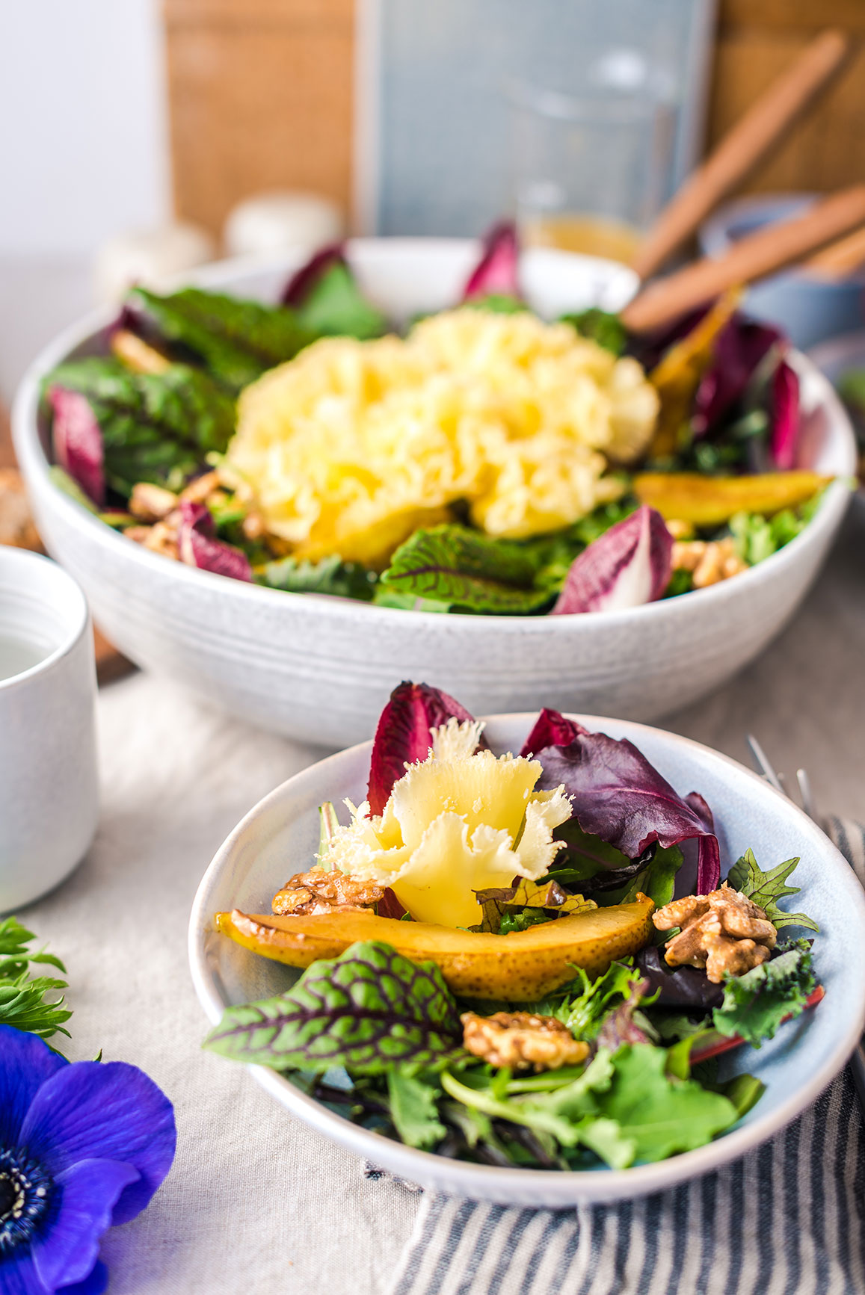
* **farther from lens, the walnut piece at x=521, y=1040 or the point at x=804, y=709:** The point at x=804, y=709.
* **dist the pear slice with speckled skin at x=456, y=945 to the point at x=277, y=639:** 124 millimetres.
* **the pear slice with speckled skin at x=456, y=945 depth (from camera):** 408 millimetres.
* **distance the walnut piece at x=521, y=1040 to the green leafy sprig at x=768, y=890:** 79 millimetres.
